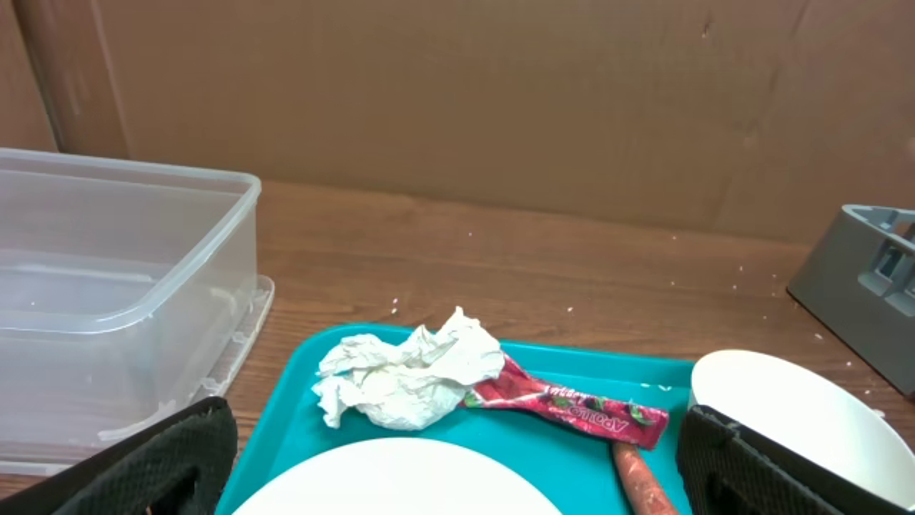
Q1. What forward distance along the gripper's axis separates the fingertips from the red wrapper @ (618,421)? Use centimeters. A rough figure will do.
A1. 14 centimeters.

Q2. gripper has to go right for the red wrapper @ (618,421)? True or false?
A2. True.

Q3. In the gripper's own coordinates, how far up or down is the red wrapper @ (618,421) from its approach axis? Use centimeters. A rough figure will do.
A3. 14 centimeters down.

